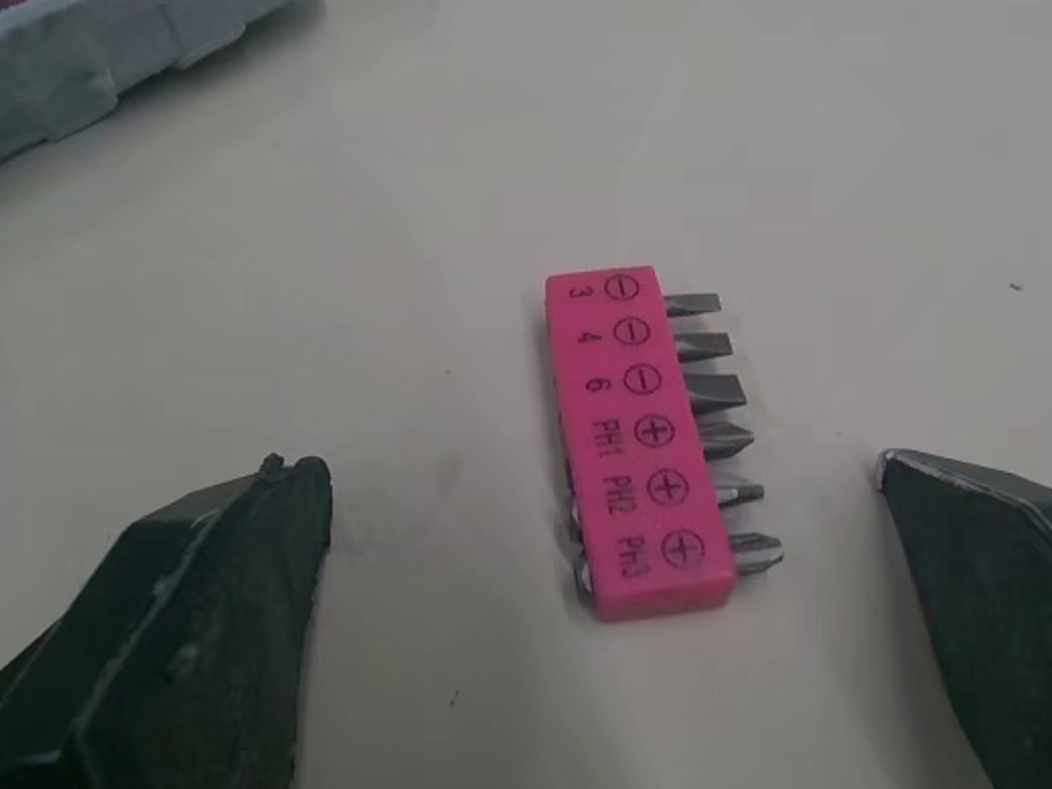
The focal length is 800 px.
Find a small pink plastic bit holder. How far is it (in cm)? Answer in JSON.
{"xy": [631, 443], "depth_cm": 9.4}
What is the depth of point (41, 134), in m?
0.138
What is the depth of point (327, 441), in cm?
10.7
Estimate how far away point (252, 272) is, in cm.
12.5
